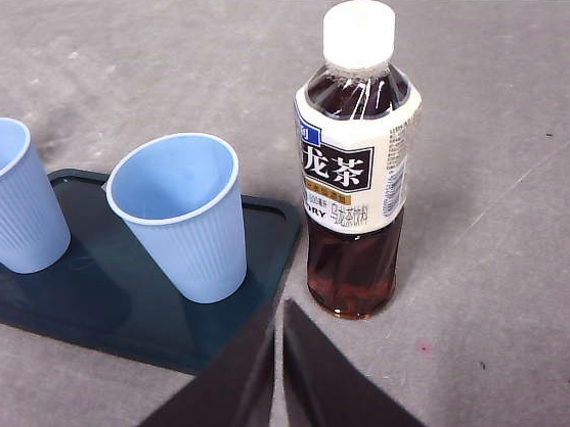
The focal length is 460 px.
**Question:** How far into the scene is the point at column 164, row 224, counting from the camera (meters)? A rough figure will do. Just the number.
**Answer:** 0.26

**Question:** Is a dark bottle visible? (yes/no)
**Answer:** yes

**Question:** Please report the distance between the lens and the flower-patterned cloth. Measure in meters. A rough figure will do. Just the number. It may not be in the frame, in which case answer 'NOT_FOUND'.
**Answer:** NOT_FOUND

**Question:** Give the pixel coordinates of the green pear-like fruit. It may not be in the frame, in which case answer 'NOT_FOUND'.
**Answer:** NOT_FOUND

